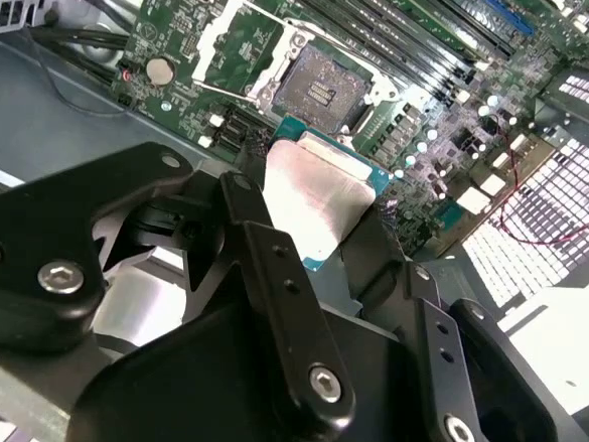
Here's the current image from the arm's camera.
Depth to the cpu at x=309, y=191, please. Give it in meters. around 0.144 m
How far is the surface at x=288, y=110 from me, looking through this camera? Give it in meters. around 0.314 m
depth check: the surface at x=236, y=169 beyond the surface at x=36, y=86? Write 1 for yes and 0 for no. 0
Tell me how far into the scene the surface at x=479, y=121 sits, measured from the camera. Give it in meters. around 0.320 m
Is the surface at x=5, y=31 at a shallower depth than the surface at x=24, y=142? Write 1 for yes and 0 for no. 0
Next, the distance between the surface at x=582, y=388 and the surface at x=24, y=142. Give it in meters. around 0.624 m
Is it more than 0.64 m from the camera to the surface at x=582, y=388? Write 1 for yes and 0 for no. 0
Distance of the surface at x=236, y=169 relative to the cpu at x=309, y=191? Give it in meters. around 0.031 m
